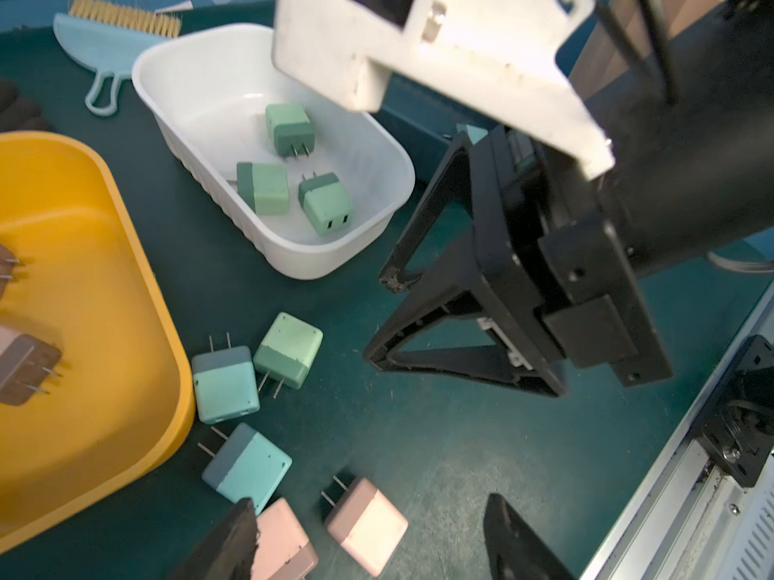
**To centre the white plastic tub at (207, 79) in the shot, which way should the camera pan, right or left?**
Left

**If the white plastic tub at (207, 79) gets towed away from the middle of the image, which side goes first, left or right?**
Left

